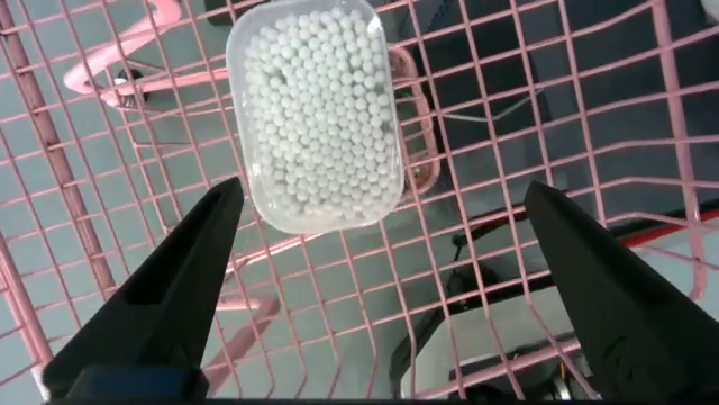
Report the point-to-point distance between the point at column 483, row 44 and the point at column 483, row 164. Answer in m. A rough figure will do. Digits only.
0.10
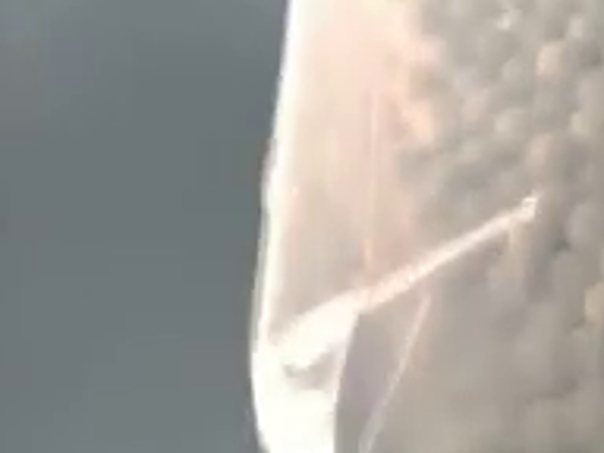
Report the point-to-point distance between the point at column 184, row 196 and the point at column 105, row 80. Answer in m. A rough figure will do. Digits only.
0.03
